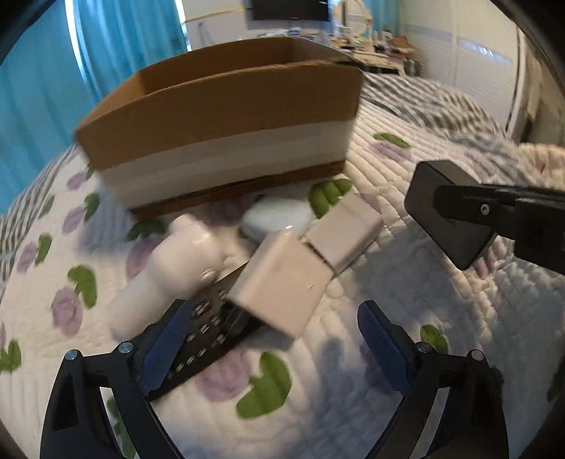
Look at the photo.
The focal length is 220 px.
distance from camera to the pale rounded case @ 279,219: 161 millimeters
camera-to-quilt @ 407,283 distance: 138 millimeters
farther from viewpoint the black brick @ 447,226 vs the glossy white bottle @ 176,268: The glossy white bottle
distance the quilt @ 407,283 to the glossy white bottle @ 176,268: 157 millimeters
the white block @ 345,229/the flat black remote @ 205,339 farther from lens: The white block
depth at the spot at pixel 431,263: 138 millimeters
distance from camera to the box @ 219,116: 119 millimeters
Euclidean distance the white cube @ 283,283 to the flat black remote @ 205,339: 61 millimeters
